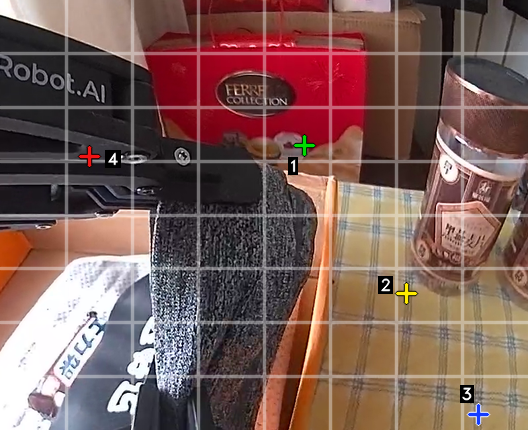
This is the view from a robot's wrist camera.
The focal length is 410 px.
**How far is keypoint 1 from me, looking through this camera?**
It's about 64.1 cm away.

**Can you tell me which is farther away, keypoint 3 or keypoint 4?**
That would be keypoint 3.

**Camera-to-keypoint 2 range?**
Roughly 29.4 cm.

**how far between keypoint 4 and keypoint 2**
Somewhere around 27.2 cm.

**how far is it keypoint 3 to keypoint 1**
I get 48.7 cm.

